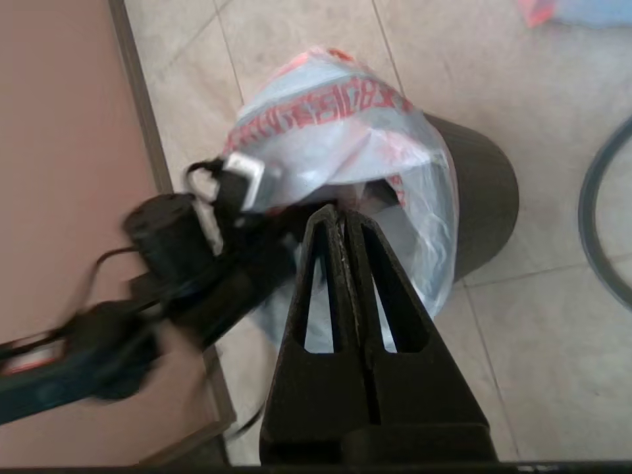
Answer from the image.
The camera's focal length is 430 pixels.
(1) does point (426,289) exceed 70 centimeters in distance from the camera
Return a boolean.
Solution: False
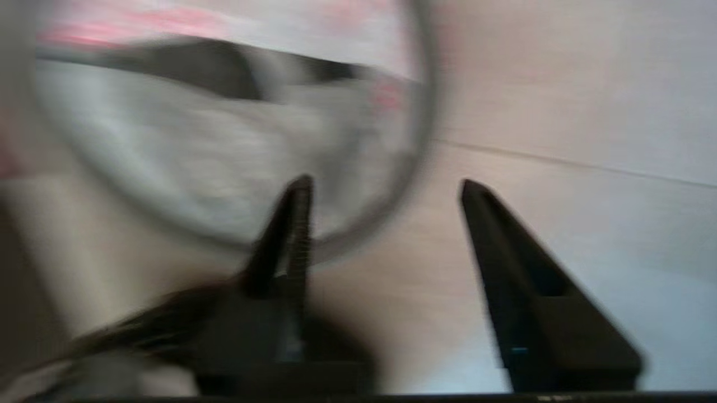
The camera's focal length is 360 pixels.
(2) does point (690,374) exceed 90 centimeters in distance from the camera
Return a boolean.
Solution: False
